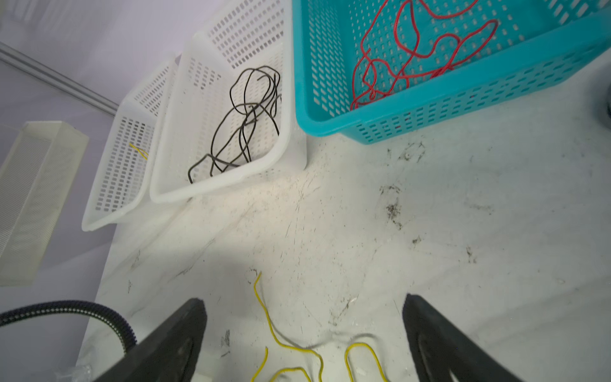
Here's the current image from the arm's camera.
Lining the jaws up with the teal basket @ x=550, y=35 requires a translation of 6in right and 4in up.
The approach depth from the fingertips to the teal basket is about 3in.
